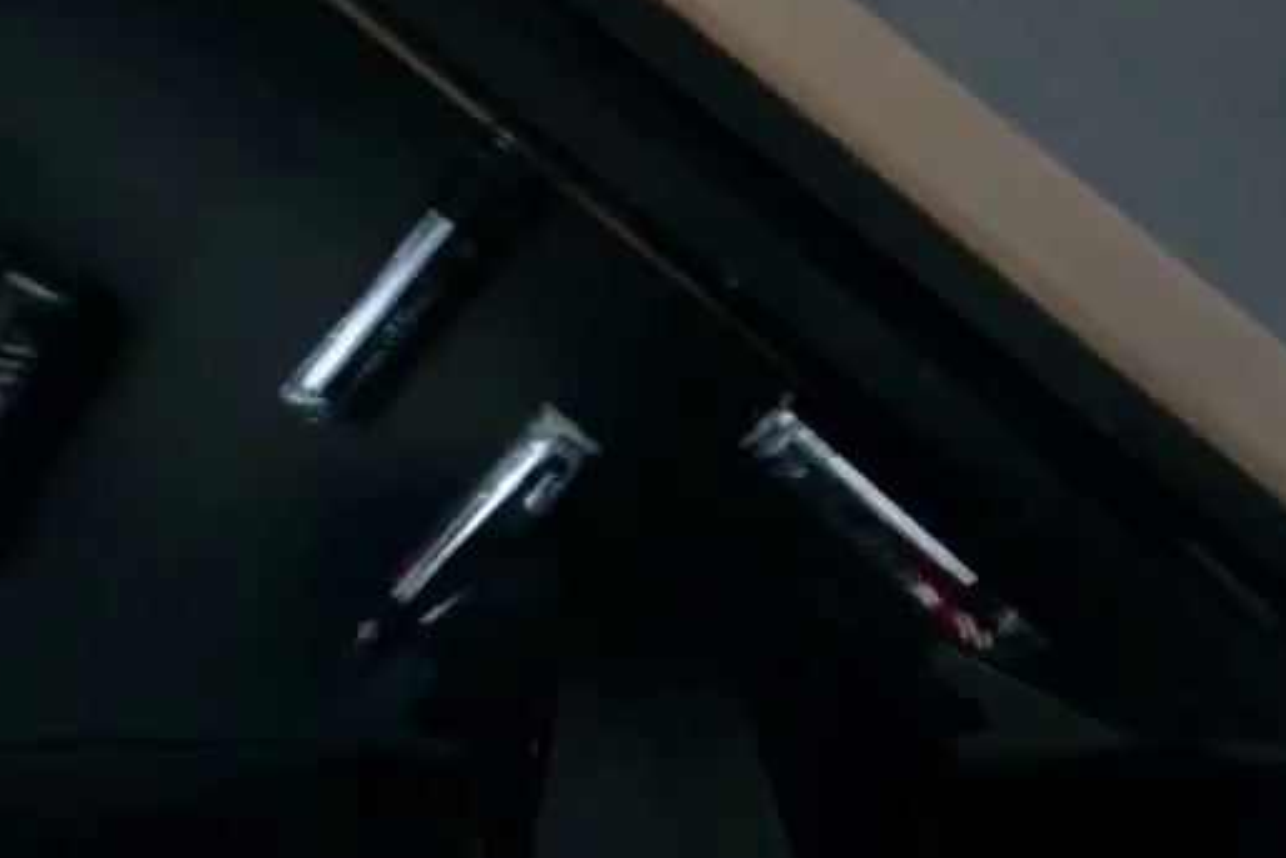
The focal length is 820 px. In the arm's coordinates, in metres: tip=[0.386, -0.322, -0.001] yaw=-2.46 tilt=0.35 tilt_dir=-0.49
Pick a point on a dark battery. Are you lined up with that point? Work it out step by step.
Dark battery: at (489, 203)
Going straight down, the gripper lands at: (642, 570)
Error right in the image ≈ -0.019 m
Error up in the image ≈ 0.048 m
Image right, in the arm's axes = (cos(yaw), sin(yaw)) = (cos(-2.46), sin(-2.46)) = (-0.777, -0.630)
Image up, in the arm's axes = (-sin(yaw), cos(yaw)) = (0.630, -0.777)
Move = error right × image right + error up × image up = -0.019 × (-0.777, -0.630) + 0.048 × (0.630, -0.777) = (0.045, -0.025) m
New position = tip + move = (0.386, -0.322) + (0.045, -0.025) = (0.431, -0.347) m
Length of the move = √(0.045² + (-0.025)²) = 0.051 m
Lined up (within 0.02 m)? 0.051 ≥ 0.02, so no
